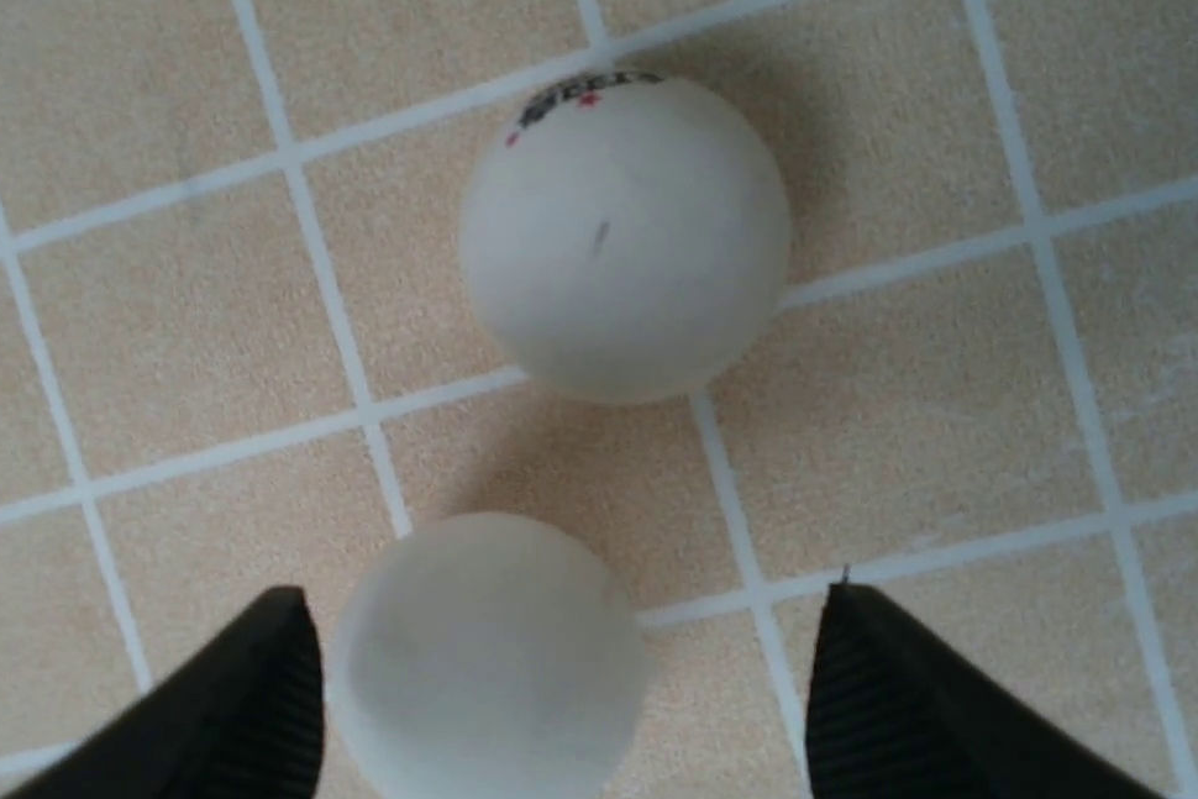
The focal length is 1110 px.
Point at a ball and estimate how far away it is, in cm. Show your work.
Position in the image: (626, 229)
Edge pixels: (458, 238), (791, 238)
Size in the image = 791 - 458 = 333 px
Physical size ≈ 3.7 cm
Distance from the camera = focal length · physical size / size in the image = 1110 · 3.7 / 333 = 12.3 cm
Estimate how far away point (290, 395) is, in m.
0.166
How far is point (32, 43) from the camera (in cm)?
16.8
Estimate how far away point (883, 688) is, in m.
0.097
